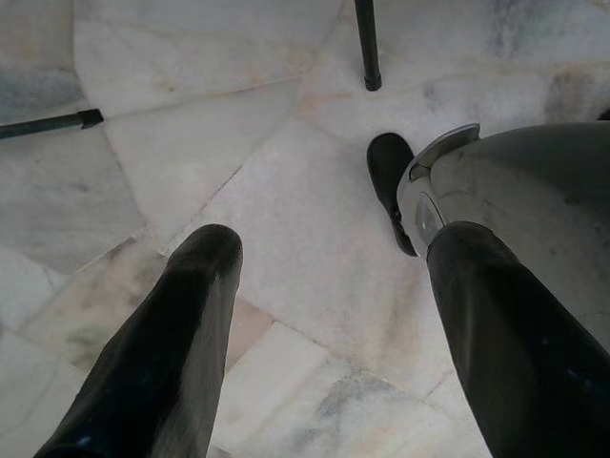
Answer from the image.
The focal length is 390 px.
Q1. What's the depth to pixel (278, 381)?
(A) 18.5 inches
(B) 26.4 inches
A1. (B) 26.4 inches

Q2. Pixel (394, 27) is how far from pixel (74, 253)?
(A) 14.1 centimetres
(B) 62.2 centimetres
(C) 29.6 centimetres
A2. (B) 62.2 centimetres

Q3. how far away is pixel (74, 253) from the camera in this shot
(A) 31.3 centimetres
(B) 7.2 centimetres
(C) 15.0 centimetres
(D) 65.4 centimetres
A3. (D) 65.4 centimetres

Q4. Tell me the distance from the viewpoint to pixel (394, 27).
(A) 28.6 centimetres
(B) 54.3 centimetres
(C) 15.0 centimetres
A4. (B) 54.3 centimetres

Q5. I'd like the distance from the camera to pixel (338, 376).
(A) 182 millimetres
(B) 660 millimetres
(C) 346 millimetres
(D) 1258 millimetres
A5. (B) 660 millimetres

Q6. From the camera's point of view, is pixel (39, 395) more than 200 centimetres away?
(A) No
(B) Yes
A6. (A) No

